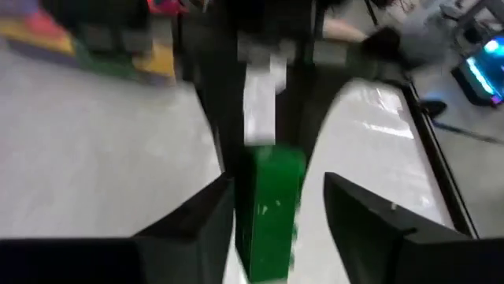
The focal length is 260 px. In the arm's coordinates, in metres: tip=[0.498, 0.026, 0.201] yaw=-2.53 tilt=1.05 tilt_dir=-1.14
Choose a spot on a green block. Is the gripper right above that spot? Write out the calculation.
Green block: at (272, 208)
Going straight down, the gripper lands at: (275, 187)
Offset right in the image ≈ 0.002 m
Offset up in the image ≈ -0.005 m
Image right, in the arm's axes = (cos(yaw), sin(yaw)) = (cos(-2.53), sin(-2.53)) = (-0.819, -0.574)
Image up, in the arm's axes = (-sin(yaw), cos(yaw)) = (0.574, -0.819)
Move = offset right × image right + offset up × image up = 0.002 × (-0.819, -0.574) + (-0.005) × (0.574, -0.819) = (-0.005, 0.003) m
Goal = tip + move = (0.498, 0.026) + (-0.005, 0.003) = (0.493, 0.029) m
Distance to move = √((-0.005)² + 0.003²) = 0.006 m
Lined up (within 0.02 m)? 0.006 < 0.02, so yes
